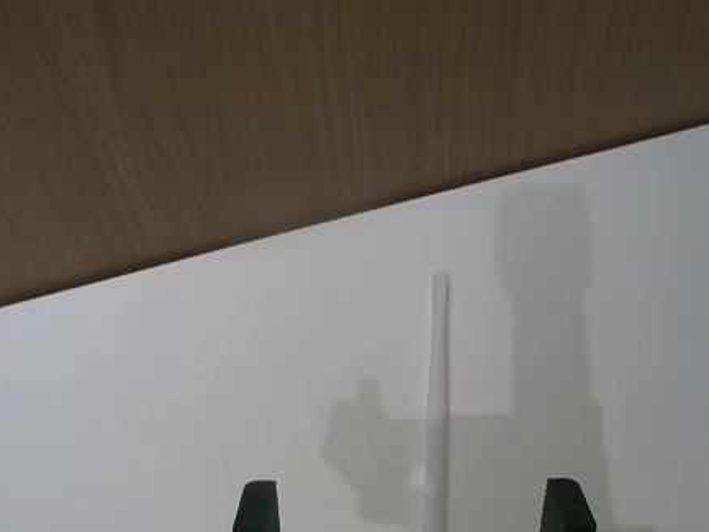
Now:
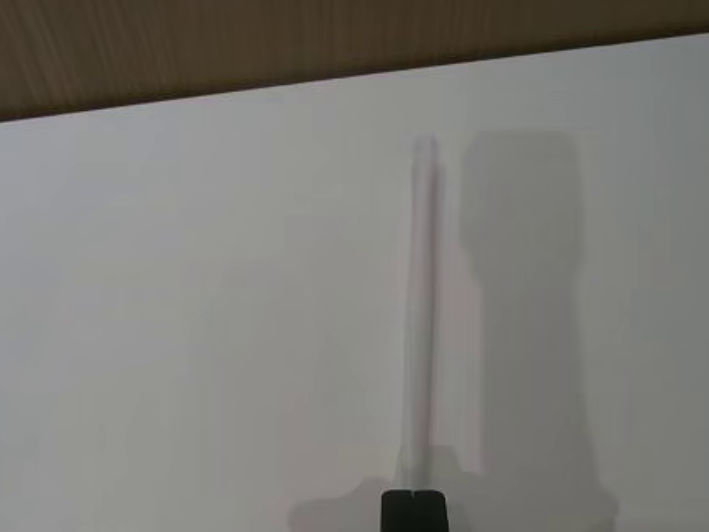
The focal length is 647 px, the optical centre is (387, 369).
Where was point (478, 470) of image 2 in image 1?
[507, 523]
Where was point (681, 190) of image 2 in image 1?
[659, 276]
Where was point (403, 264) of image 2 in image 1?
[436, 362]
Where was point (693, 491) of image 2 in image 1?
[678, 527]
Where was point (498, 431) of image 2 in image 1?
[520, 490]
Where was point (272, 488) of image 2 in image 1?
out of view
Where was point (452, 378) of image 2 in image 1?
[482, 451]
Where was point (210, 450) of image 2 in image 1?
[302, 523]
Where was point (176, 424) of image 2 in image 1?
hidden
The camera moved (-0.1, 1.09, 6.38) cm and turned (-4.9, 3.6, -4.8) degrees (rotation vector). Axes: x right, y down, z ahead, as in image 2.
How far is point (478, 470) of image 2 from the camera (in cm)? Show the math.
Match in image 1: (507, 523)
Lens distortion: small
Corrected for the turn = (507, 523) rotated by (4.9, -3.6, 4.8) degrees = (453, 472)
Disparity in x = 453 − 478 = -25 px
Pixels from centre = 453 − 387 = 66 px
Depth = (focal length × move right − pixels from centre × move ahead) / disparity = (647 × (-0.1) − 66 × 6.38) / (-25) = (-64.7 − 421.08) / (-25) = -485.78 / (-25) = 19.4 cm
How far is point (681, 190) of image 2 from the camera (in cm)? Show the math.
Match in image 1: (659, 276)
Lens distortion: small
Corrected for the turn = (659, 276) rotated by (4.9, -3.6, 4.8) degrees = (625, 243)
Disparity in x = 625 − 681 = -56 px
Pixels from centre = 625 − 387 = 238 px
Depth = (focal length × move right − pixels from centre × move ahead) / disparity = (647 × (-0.1) − 238 × 6.38) / (-56) = (-64.7 − 1518.44) / (-56) = -1583.14 / (-56) = 28.3 cm
